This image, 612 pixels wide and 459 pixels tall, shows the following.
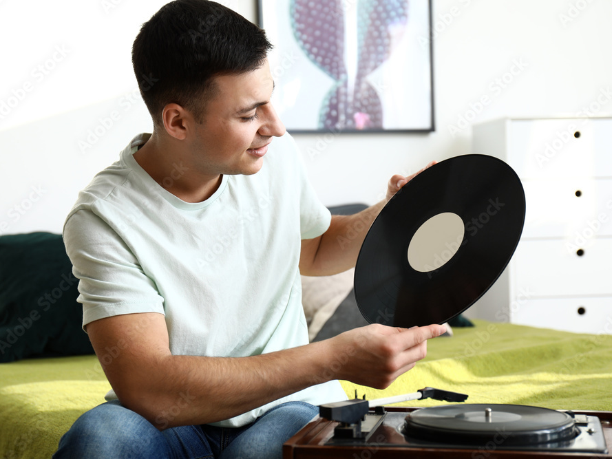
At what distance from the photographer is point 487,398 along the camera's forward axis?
147 centimetres

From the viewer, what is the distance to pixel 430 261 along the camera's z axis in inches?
39.7

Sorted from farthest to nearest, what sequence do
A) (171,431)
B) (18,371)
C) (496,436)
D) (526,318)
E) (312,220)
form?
(526,318)
(18,371)
(312,220)
(171,431)
(496,436)

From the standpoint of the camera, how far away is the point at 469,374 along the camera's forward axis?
1829 mm

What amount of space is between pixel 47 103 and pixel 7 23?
1.06 ft

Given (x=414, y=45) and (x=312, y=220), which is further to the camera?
(x=414, y=45)

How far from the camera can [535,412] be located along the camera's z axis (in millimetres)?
823

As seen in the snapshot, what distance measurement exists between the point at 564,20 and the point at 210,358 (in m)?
2.85

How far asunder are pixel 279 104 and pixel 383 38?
1.82ft

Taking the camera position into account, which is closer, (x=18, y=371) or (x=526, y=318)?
(x=18, y=371)

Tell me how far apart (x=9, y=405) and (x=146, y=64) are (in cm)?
88

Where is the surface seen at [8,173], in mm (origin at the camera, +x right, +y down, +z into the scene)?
(-1109, -211, 2518)

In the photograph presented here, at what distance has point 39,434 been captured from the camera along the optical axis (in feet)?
4.36

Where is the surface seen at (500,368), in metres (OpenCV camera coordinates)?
(0.54, 0.39, 1.89)

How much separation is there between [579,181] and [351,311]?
4.04 ft

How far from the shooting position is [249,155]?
1.16 meters

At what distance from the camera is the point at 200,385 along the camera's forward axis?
970mm

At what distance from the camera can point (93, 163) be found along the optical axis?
103 inches

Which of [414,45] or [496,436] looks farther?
[414,45]

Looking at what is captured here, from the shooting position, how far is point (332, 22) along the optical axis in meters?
2.94

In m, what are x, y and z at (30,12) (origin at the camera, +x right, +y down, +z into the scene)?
(-1.04, -0.82, 2.54)

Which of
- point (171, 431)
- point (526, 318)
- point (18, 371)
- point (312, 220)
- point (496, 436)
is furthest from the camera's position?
point (526, 318)

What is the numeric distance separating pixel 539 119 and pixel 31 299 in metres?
2.08
